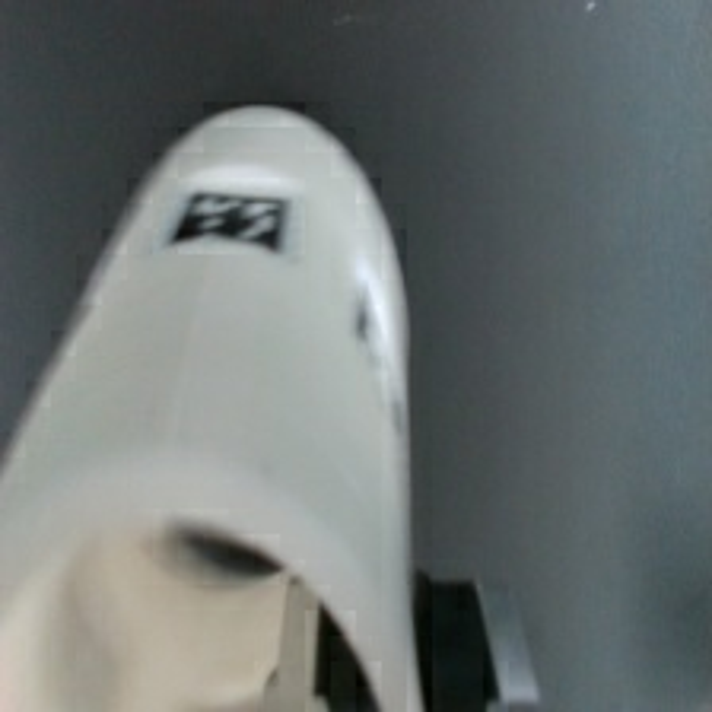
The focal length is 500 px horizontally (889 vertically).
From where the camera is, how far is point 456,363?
6.40 inches

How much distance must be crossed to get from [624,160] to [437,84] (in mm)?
59

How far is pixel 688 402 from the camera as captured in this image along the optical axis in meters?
0.167

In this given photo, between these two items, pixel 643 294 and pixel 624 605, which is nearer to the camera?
pixel 643 294

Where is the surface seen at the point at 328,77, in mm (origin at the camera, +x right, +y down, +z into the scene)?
(-9, -44, 145)

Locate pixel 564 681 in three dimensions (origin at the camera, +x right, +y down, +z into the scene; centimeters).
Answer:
(7.5, 6.9, 18.5)

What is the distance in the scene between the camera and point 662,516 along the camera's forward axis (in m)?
0.174

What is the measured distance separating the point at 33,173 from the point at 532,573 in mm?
175

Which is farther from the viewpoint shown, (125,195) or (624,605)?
(624,605)

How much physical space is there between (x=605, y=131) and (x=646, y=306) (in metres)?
0.036

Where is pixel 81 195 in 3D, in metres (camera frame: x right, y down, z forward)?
(-0.083, -0.026, 0.150)

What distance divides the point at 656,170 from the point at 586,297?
29 mm

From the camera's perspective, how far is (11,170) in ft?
0.484

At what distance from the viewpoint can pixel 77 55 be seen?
0.468 ft

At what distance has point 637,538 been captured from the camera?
6.92 inches

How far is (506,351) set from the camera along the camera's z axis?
0.532 feet

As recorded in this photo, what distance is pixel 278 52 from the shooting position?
144mm

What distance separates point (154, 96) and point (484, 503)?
12.7 centimetres

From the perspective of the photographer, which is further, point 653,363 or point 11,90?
point 653,363

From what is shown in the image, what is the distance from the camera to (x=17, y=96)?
5.67 inches
